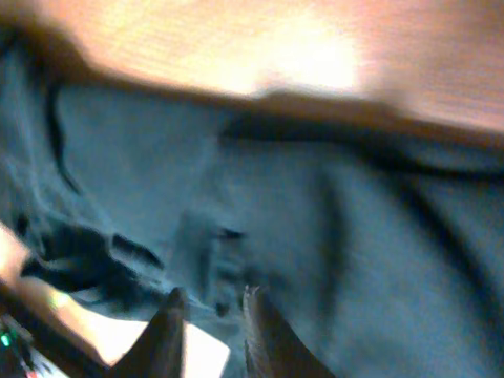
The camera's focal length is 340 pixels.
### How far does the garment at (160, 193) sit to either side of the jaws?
To line the gripper up with the garment, it needs to move 1.2 inches left.

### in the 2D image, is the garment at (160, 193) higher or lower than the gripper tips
In the 2D image, the garment at (160, 193) appears higher than the gripper tips.

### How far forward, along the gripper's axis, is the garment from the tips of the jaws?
Along where the gripper points, the separation between its tips and the garment is 3.6 inches.

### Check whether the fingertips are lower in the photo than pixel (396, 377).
No.

